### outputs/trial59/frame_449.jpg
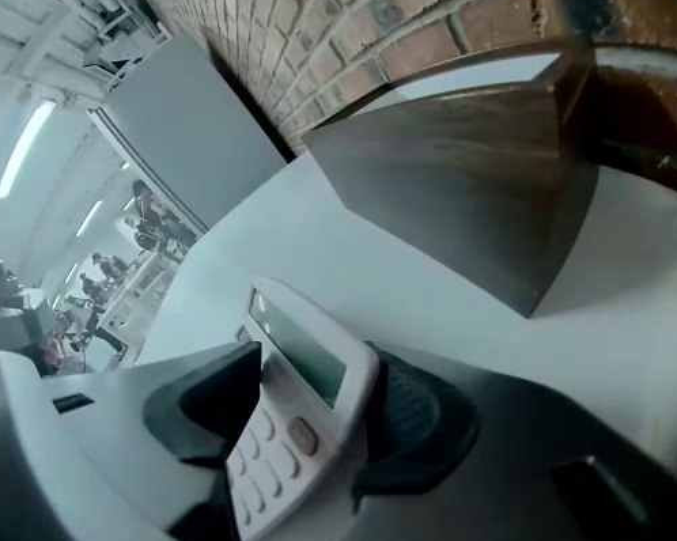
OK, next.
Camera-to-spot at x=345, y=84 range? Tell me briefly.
Around 26.1 centimeters.
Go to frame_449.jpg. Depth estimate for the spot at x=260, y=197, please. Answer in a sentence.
It's 54.1 centimeters away.
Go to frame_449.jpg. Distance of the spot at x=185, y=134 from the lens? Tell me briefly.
Maybe 58.5 centimeters.
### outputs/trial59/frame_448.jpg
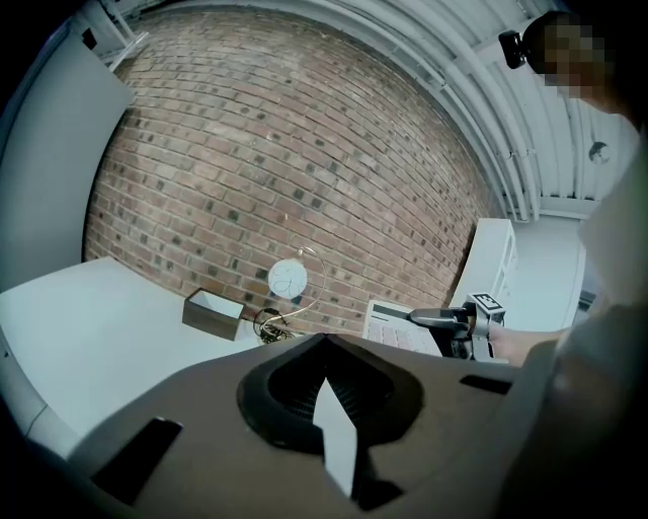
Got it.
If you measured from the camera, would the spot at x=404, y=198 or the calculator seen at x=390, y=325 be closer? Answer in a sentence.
The calculator seen at x=390, y=325 sits closer.
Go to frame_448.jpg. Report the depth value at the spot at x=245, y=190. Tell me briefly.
Around 51.4 centimeters.
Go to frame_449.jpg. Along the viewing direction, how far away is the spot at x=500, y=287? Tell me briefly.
8.9 centimeters or so.
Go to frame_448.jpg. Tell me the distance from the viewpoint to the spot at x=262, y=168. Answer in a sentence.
It's about 51.5 centimeters away.
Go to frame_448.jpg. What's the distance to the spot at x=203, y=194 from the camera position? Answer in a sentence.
The spot at x=203, y=194 sits about 46.6 centimeters away.
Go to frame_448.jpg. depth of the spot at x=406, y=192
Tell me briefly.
Somewhere near 72.0 centimeters.
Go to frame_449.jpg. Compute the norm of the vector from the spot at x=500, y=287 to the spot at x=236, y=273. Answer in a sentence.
It comes to 30.2 centimeters.
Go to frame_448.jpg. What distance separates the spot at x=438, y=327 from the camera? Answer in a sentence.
Its depth is about 21.5 centimeters.
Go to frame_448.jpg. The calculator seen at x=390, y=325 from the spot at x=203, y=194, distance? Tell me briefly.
Approximately 72.2 centimeters.
